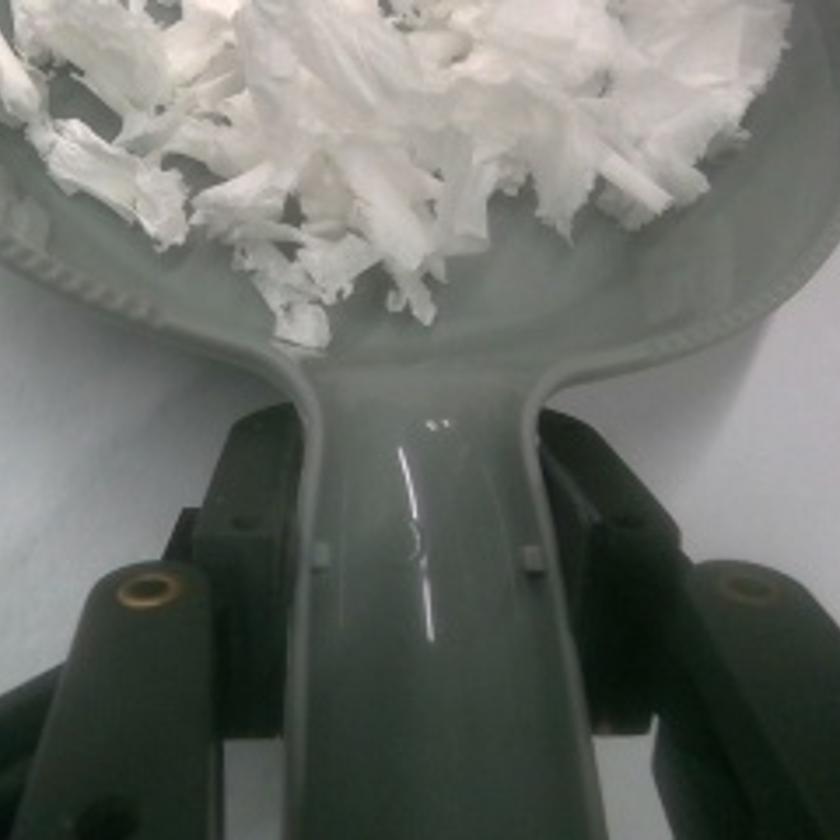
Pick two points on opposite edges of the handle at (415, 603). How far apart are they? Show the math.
Actual size ~ 2.7 cm
Edges: (295, 603), (561, 603)
Size in pixels = 561 - 295 = 266 px
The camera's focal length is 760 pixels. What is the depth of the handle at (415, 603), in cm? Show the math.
Distance from the camera = focal length * actual size / size in pixels = 760 * 2.7 / 266 = 7.7 cm
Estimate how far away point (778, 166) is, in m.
0.14
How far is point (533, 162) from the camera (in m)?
0.14
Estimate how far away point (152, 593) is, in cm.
7.0
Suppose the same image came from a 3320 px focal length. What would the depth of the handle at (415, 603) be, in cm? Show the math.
Distance from the camera = focal length * actual size / size in pixels = 3320 * 2.7 / 266 = 33.7 cm
